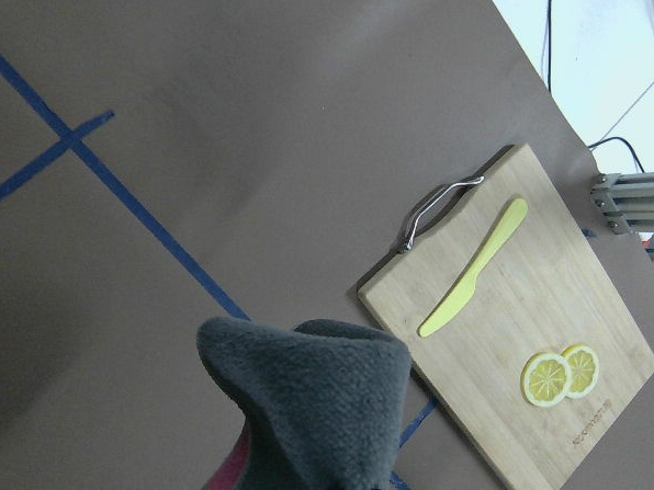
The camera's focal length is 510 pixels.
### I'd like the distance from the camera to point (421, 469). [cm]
Maybe 51.0 cm.

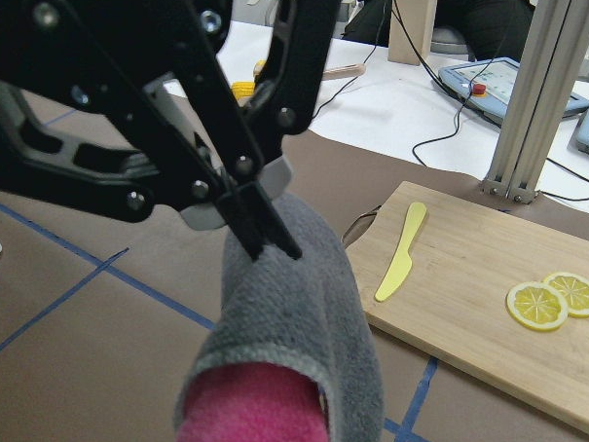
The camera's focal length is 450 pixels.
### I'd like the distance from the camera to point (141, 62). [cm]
Maybe 12.3 cm.

